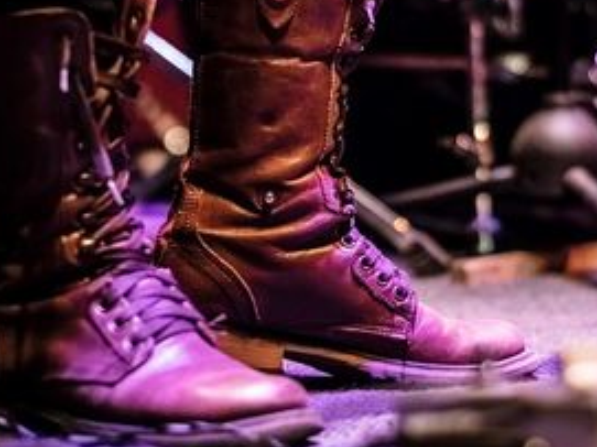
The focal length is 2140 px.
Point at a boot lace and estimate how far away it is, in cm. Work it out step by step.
Location: (115, 214)
Edge pixels: (98, 38), (144, 342)
Size in pixels = √((144 − 98)² + (342 − 38)²) = 307 px
Physical size ≈ 23.4 cm
Distance from the camera = focal length × physical size / size in pixels = 2140 × 23.4 / 307 = 163.1 cm
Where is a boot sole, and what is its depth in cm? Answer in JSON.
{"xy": [150, 432], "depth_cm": 156.5}
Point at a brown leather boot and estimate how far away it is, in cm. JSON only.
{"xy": [84, 254], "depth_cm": 161.7}
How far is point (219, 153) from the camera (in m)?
1.760
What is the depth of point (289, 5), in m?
1.732
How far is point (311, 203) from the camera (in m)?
1.766
